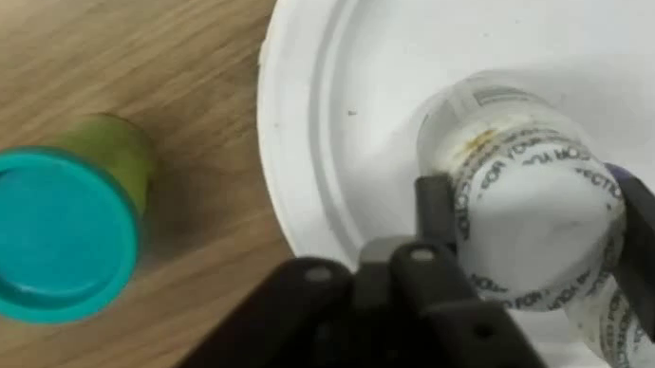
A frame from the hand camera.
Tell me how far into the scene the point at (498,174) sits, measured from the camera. 5.8 inches.
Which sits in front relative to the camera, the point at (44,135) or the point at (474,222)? The point at (474,222).
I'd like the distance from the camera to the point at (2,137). 9.7 inches.
